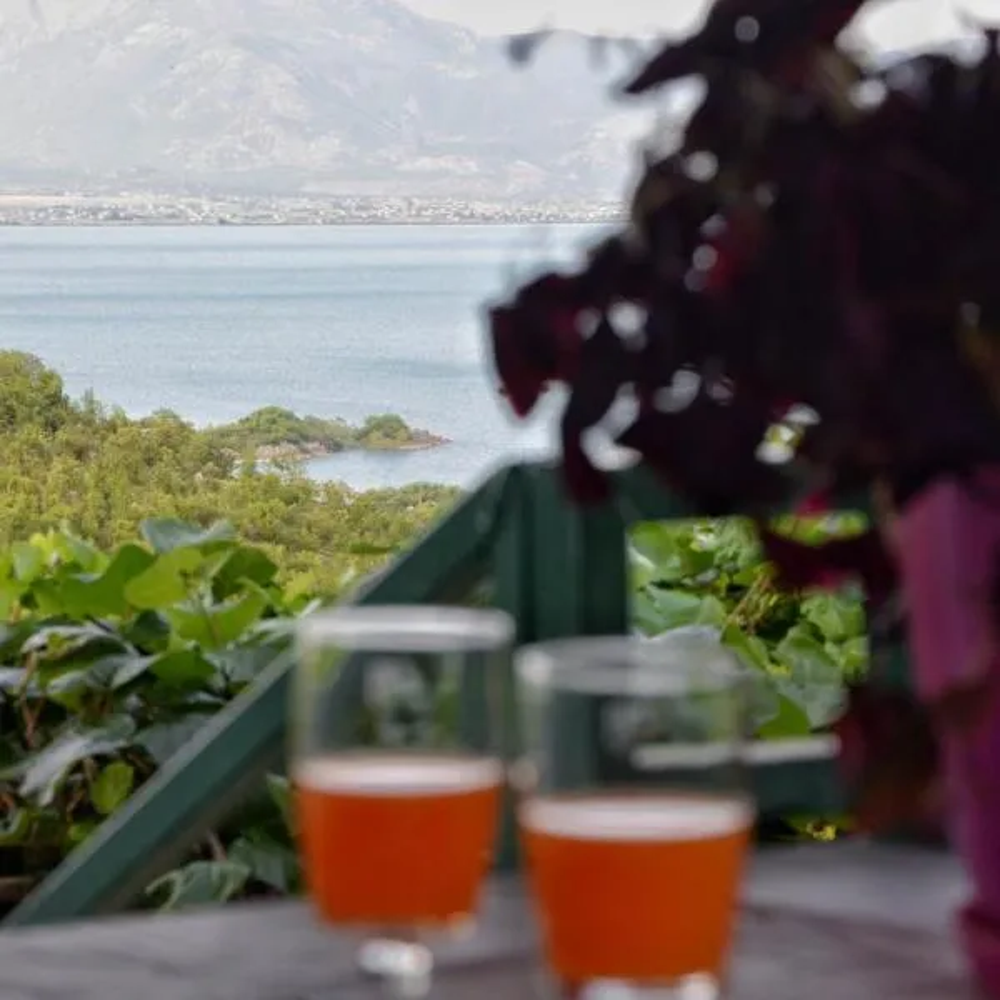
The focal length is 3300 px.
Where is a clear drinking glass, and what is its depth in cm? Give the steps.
Pixel: (397, 774)
Edges: (394, 994), (404, 607)
Size in the image = √((404 − 394)² + (994 − 607)²) = 387 px
Physical size ≈ 12.6 cm
Depth = focal length × physical size / size in the image = 3300 × 12.6 / 387 = 107.4 cm
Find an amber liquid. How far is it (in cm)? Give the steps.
Pixel: (635, 882)
Edges: (530, 879), (737, 884)
Size in the image = √((737 − 530)² + (884 − 879)²) = 207 px
Physical size ≈ 6.4 cm
Depth = focal length × physical size / size in the image = 3300 × 6.4 / 207 = 102.0 cm
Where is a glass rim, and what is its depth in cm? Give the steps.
Pixel: (627, 667)
Edges: (515, 662), (744, 674)
Size in the image = √((744 − 515)² + (674 − 662)²) = 229 px
Physical size ≈ 7.1 cm
Depth = focal length × physical size / size in the image = 3300 × 7.1 / 229 = 102.3 cm
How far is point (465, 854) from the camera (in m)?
1.072
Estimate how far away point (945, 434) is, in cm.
96.4
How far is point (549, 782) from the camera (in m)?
1.023
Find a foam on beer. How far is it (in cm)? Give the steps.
Pixel: (637, 817)
Edges: (520, 817), (752, 817)
Size in the image = 752 − 520 = 232 px
Physical size ≈ 7.1 cm
Depth = focal length × physical size / size in the image = 3300 × 7.1 / 232 = 101.0 cm
